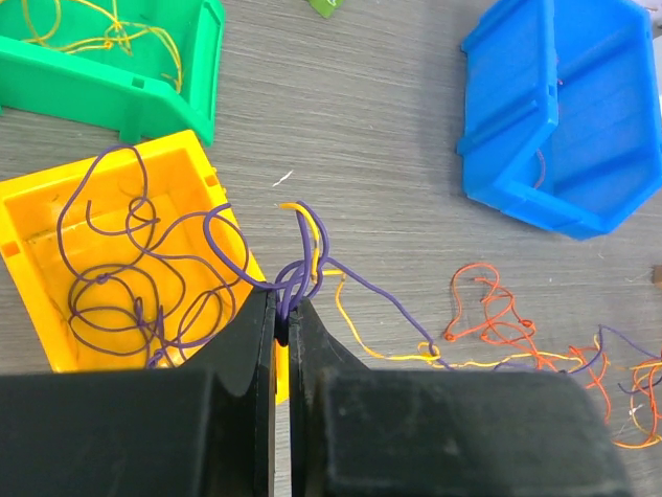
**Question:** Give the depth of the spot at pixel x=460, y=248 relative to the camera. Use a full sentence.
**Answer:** The spot at pixel x=460, y=248 appears at a camera distance of 45.1cm.

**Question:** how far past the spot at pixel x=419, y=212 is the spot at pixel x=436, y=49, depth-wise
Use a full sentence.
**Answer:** In this image, the spot at pixel x=436, y=49 is behind the spot at pixel x=419, y=212 by roughly 7.2cm.

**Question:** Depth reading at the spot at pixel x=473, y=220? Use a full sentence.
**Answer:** Measured from the camera, the spot at pixel x=473, y=220 is 46.7cm away.

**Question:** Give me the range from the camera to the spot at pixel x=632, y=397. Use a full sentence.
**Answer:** The camera depth at the spot at pixel x=632, y=397 is 51.0cm.

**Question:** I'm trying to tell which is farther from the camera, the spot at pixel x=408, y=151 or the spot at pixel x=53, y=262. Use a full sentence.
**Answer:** Of the spot at pixel x=408, y=151 and the spot at pixel x=53, y=262, the one with the larger depth is the spot at pixel x=408, y=151.

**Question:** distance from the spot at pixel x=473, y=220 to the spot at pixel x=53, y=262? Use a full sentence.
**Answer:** The spot at pixel x=473, y=220 and the spot at pixel x=53, y=262 sit about 37.5cm from each other.

